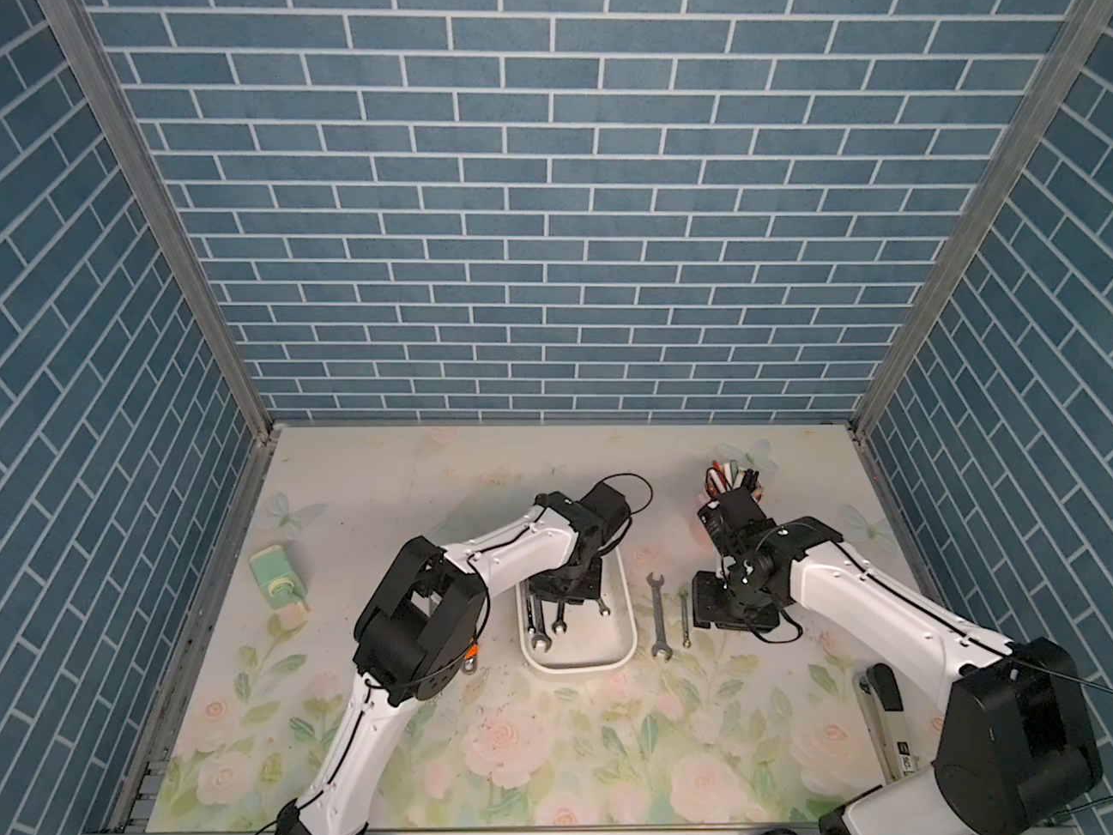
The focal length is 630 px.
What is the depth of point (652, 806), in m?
0.806
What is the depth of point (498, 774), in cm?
82.8
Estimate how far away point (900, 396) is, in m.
1.171
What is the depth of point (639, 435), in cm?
124.1
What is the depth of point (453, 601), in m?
0.561
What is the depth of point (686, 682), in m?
0.909
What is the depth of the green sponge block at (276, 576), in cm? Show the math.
Real span ≈ 9.8 cm
Edge pixels: (264, 546), (289, 606)
Apparent span = √((289 − 264)² + (606 − 546)²) = 65 px
Depth = focal length × real span / apparent span = 630 × 9.8 / 65 = 95.0 cm
